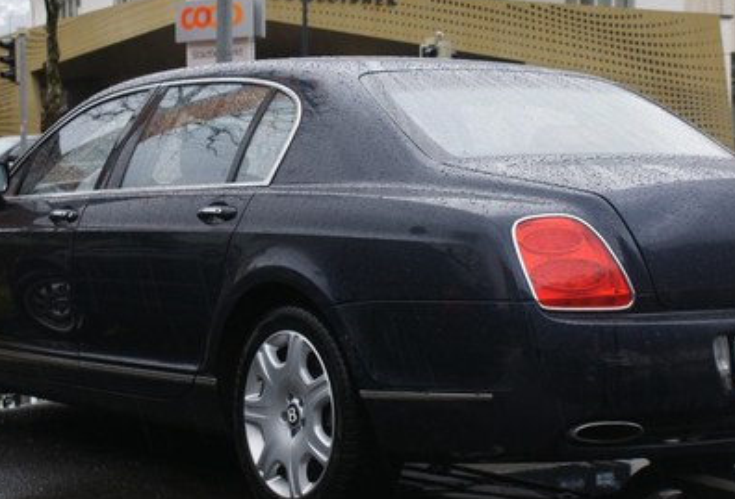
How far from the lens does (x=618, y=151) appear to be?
5.81m

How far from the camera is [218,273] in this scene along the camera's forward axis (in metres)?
5.86

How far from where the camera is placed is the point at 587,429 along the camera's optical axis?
4916 mm

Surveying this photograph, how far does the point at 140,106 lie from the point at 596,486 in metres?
2.26

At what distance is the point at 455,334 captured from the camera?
505 centimetres

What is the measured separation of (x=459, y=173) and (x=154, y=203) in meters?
1.41

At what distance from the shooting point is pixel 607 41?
47371mm

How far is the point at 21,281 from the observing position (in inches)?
275

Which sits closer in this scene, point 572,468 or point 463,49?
point 572,468

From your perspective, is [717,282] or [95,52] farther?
[95,52]

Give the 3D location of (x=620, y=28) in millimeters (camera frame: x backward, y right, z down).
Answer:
(-47699, 6786, -5915)

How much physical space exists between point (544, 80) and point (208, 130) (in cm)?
121

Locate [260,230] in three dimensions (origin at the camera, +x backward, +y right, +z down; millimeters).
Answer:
(-5730, -341, -59)

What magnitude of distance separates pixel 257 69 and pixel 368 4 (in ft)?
122

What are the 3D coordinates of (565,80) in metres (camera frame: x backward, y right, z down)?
(-6.45, 0.71, -0.61)

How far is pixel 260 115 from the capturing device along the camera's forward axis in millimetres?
6152

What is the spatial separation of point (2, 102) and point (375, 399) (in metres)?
49.3

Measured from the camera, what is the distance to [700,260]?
5.09 metres

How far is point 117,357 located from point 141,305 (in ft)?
0.85

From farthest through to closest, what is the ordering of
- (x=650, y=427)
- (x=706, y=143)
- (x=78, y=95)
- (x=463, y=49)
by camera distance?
(x=78, y=95) → (x=463, y=49) → (x=706, y=143) → (x=650, y=427)

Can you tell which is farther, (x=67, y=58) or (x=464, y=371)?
(x=67, y=58)

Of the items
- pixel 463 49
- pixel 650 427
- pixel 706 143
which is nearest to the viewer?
pixel 650 427

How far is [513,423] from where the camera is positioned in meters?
4.96
